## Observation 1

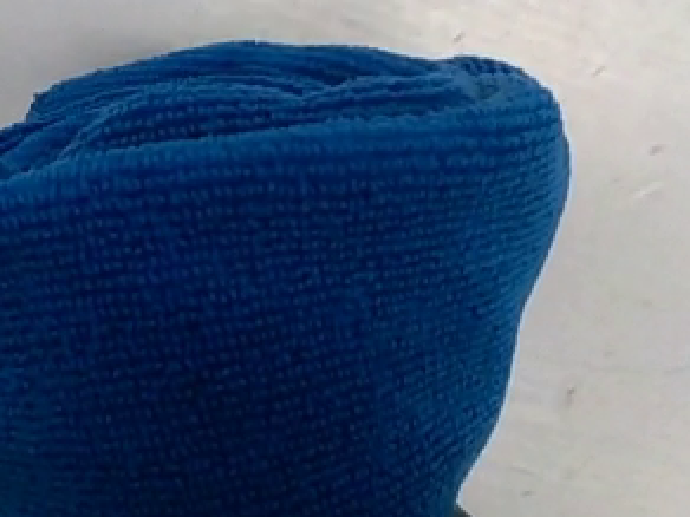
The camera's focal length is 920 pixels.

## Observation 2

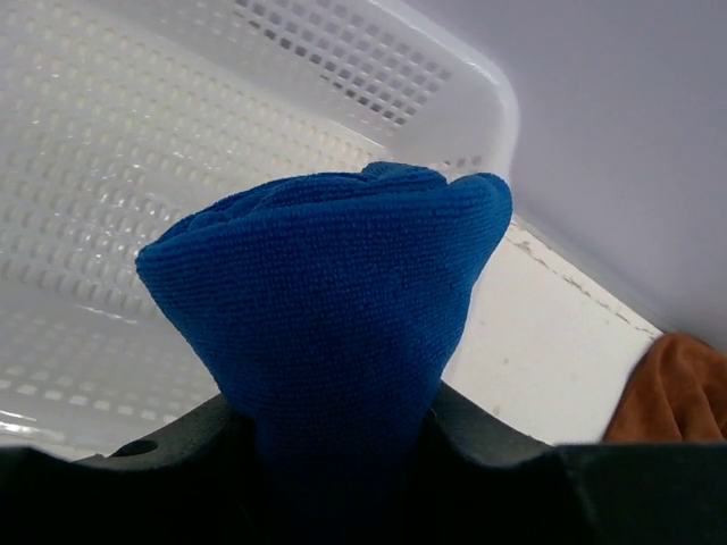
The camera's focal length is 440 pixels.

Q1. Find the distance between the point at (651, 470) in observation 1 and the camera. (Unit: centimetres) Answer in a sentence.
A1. From the lens, the point at (651, 470) in observation 1 is about 21.7 cm away.

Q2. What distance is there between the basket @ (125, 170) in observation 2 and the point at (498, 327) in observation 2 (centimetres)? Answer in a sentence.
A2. Between the basket @ (125, 170) in observation 2 and the point at (498, 327) in observation 2, the distance is 31.7 cm.

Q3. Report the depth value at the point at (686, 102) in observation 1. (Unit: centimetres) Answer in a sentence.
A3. The point at (686, 102) in observation 1 appears at a camera distance of 19.6 cm.

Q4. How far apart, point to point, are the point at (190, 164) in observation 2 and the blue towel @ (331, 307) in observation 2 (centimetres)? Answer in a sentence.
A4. In the real scene, the point at (190, 164) in observation 2 and the blue towel @ (331, 307) in observation 2 are separated by 25.9 cm, point to point.

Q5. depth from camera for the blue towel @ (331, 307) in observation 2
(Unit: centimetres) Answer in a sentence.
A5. The distance from the camera to the blue towel @ (331, 307) in observation 2 is 8.1 cm.

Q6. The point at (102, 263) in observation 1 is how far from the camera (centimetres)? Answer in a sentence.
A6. The z-distance from the camera to the point at (102, 263) in observation 1 is 7.8 cm.

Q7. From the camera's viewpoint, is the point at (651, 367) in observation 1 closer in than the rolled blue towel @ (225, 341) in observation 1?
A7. no

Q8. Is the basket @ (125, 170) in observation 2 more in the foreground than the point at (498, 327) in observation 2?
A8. yes

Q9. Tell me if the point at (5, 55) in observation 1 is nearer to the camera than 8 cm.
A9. no

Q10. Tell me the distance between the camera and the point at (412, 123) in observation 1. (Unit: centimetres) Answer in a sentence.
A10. Seen from the camera, the point at (412, 123) in observation 1 lies at a depth of 8.5 cm.

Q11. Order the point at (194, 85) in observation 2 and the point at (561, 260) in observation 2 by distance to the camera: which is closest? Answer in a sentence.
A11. In the depth comparison of the point at (194, 85) in observation 2 and the point at (561, 260) in observation 2, the closer one is the point at (194, 85) in observation 2.

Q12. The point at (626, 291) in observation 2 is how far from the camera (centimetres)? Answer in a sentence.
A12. As far as I can tell, the point at (626, 291) in observation 2 is 45.4 cm from the camera.

